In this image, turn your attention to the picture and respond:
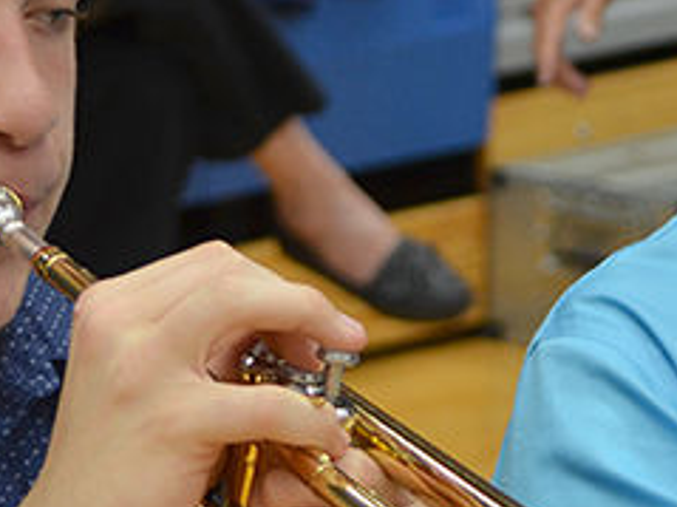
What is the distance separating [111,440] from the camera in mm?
1489

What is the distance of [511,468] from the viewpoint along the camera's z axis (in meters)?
1.87

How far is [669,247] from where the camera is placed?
1986 mm

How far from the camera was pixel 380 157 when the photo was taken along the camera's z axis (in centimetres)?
490

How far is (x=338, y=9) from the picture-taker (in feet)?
15.7

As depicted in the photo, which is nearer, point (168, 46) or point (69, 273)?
point (69, 273)

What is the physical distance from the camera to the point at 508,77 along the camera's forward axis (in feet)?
17.8

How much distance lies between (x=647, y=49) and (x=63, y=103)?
4014mm

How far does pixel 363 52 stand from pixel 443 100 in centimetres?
18

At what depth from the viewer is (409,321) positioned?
4.66 meters

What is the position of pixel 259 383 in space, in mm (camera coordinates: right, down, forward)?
(-43, 71, 1544)

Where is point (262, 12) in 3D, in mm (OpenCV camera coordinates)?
(-117, -370, 4374)

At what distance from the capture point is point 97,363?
150 cm

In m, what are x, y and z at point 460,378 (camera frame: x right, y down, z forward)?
(0.20, 0.20, 4.62)

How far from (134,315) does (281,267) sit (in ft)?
11.0

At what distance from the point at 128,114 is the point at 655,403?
246cm

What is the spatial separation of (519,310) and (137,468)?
339 cm

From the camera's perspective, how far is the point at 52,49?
1.69m

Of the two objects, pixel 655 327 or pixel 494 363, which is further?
pixel 494 363

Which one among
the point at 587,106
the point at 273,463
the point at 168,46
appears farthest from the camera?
the point at 587,106

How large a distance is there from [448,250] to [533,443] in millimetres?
3050

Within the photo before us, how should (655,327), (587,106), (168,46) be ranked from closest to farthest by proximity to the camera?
(655,327) → (168,46) → (587,106)
